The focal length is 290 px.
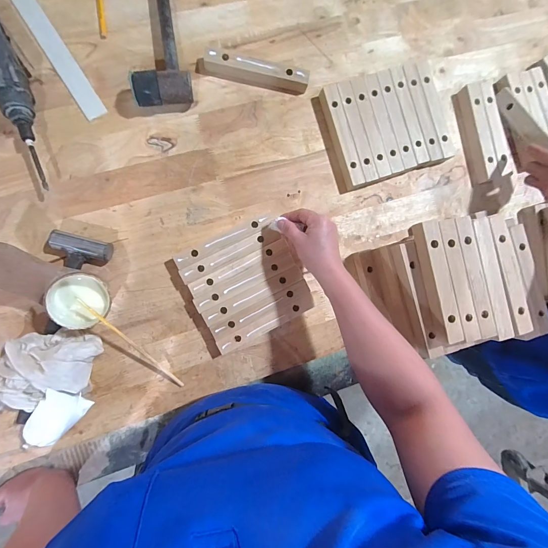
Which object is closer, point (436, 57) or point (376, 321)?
point (376, 321)

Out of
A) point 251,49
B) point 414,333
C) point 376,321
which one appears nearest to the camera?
point 376,321

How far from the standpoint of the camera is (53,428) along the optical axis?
0.413 meters

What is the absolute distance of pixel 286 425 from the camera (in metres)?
0.318

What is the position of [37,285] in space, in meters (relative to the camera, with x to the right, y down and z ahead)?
(-0.348, 0.018, 0.414)

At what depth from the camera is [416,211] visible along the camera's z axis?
1.830ft

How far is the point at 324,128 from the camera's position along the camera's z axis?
0.544 m

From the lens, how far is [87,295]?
0.440 meters

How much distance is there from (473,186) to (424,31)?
1.001 feet

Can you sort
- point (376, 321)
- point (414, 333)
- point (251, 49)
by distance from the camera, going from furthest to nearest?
point (251, 49) > point (414, 333) > point (376, 321)

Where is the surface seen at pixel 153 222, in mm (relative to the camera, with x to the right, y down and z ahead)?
(-204, -85, 486)

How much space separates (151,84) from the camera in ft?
1.495

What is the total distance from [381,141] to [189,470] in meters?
0.555

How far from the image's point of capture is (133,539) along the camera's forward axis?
0.166 meters

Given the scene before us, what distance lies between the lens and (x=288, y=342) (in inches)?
20.23

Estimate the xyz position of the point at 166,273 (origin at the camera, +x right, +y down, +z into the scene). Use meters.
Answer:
(-0.182, 0.001, 0.486)

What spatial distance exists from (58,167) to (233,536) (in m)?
0.551

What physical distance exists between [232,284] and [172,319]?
0.388 ft

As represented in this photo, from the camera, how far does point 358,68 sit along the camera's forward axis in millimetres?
558

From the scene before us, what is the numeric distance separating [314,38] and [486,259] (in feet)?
1.569

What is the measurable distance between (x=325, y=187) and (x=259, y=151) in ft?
0.439

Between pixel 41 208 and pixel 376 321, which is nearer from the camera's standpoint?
pixel 376 321

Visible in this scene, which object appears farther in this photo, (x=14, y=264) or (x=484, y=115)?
(x=484, y=115)
